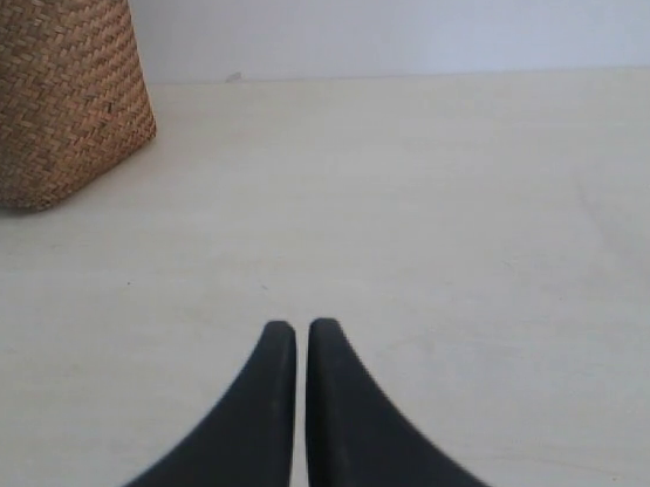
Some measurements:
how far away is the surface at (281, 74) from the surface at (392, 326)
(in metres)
about 0.422 m
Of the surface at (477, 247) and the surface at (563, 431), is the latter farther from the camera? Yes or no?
no
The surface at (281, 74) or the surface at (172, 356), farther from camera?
the surface at (281, 74)
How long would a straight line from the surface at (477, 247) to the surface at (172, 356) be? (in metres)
about 0.221 m
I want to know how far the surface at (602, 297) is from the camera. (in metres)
about 0.371 m
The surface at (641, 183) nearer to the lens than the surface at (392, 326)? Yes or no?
no
